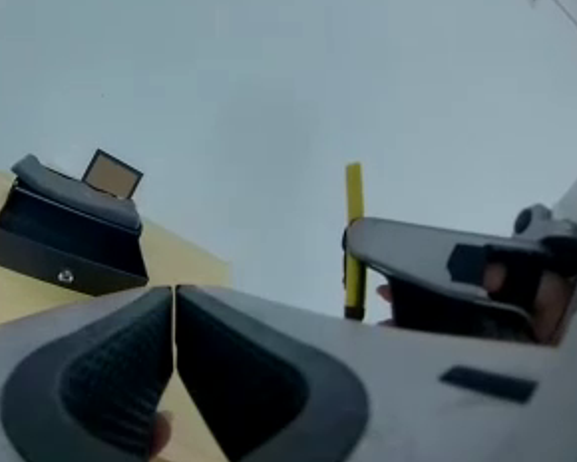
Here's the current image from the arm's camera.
**How far from the camera would you say the box located at <60, 233> is?**
41.2 cm from the camera.

**is the spot at <261, 82> behind the yellow stick located at <355, 200> depth-wise
Reply YES or NO.**
YES

**what is the distance from camera to the spot at <219, 118> minus the distance to the spot at <386, 253>**
Depth difference is 54.8 cm.

**Between the spot at <371, 259> and the spot at <116, 18>, which is further from where the shot was taken?**
The farther one is the spot at <116, 18>.

**More than 100 cm between the camera and the spot at <307, 76>? Reply YES or NO.**
NO

**how far away is the spot at <136, 14> from the camera in this shot**
I'd estimate 58.2 cm.

